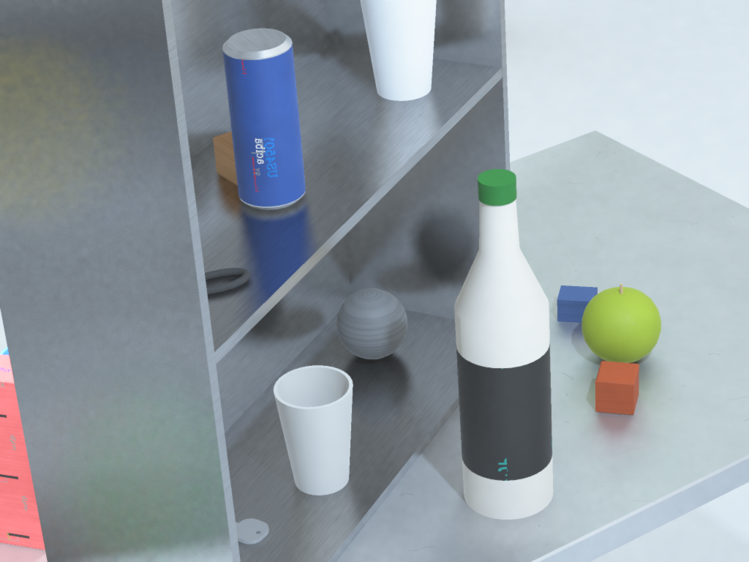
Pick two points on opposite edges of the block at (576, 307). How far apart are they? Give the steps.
Physical span ≈ 3.5 cm
Edges: (576, 322), (577, 286)
Span in pixels = sqrt((577 - 576)^2 + (322 - 286)^2) = 36 px
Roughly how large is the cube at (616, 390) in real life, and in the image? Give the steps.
Physical span ≈ 4.6 cm
Edges: (615, 412), (619, 362)
Span in pixels = sqrt((619 - 615)^2 + (412 - 362)^2) = 50 px
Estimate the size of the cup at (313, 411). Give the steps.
Physical span ≈ 10.9 cm
Edges: (313, 366), (313, 494)
Span in pixels = 494 - 366 = 128 px
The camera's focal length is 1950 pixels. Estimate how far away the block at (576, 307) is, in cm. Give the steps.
Distance from the camera = focal length * physical span / span in pixels = 1950 * 3.5 / 36 = 189.6 cm
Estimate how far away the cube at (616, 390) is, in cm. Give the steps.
Distance from the camera = focal length * physical span / span in pixels = 1950 * 4.6 / 50 = 179.4 cm
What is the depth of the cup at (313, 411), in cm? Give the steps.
Distance from the camera = focal length * physical span / span in pixels = 1950 * 10.9 / 128 = 166.1 cm
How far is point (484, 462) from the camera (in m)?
1.61
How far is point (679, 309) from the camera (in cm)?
190.2
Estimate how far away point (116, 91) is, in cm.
126.0
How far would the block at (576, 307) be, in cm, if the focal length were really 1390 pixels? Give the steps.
Distance from the camera = focal length * physical span / span in pixels = 1390 * 3.5 / 36 = 135.1 cm
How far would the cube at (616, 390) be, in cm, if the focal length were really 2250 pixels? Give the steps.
Distance from the camera = focal length * physical span / span in pixels = 2250 * 4.6 / 50 = 207.0 cm
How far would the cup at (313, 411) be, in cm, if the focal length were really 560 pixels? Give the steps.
Distance from the camera = focal length * physical span / span in pixels = 560 * 10.9 / 128 = 47.7 cm
